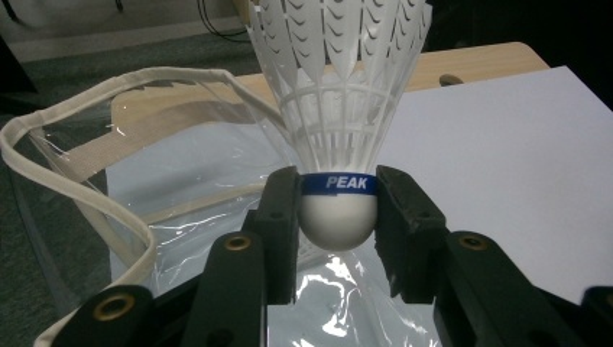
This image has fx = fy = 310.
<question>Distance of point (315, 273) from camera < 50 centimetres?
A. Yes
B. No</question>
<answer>A</answer>
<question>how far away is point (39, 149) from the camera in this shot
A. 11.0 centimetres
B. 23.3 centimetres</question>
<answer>B</answer>
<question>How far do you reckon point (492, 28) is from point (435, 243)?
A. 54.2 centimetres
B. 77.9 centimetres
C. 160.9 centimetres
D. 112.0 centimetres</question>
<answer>C</answer>
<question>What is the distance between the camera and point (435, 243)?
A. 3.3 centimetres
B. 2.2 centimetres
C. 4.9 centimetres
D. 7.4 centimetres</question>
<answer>D</answer>
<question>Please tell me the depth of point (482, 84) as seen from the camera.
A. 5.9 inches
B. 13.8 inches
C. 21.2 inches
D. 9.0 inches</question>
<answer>C</answer>
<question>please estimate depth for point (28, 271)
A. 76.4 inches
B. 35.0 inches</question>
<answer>B</answer>
